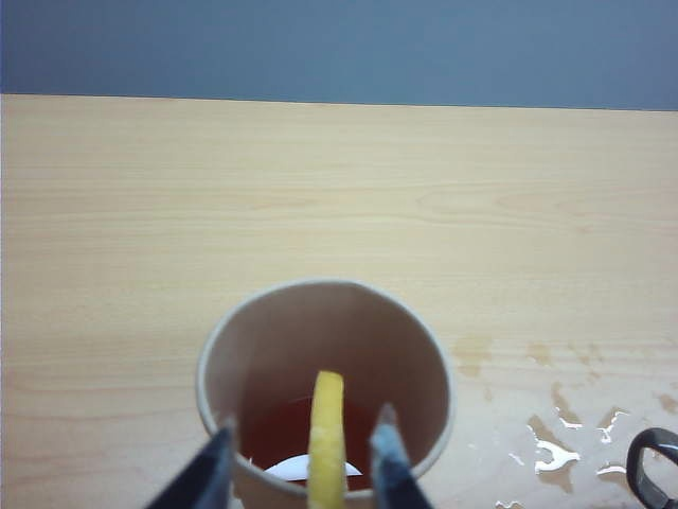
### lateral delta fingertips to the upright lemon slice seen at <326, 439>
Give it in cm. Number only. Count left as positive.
-0.5

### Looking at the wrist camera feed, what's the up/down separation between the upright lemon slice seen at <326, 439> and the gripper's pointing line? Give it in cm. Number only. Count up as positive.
+0.2

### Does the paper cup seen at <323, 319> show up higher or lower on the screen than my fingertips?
higher

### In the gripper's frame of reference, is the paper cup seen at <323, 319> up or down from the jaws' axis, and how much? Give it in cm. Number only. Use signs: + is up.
-2.5

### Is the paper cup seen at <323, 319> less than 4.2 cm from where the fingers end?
no

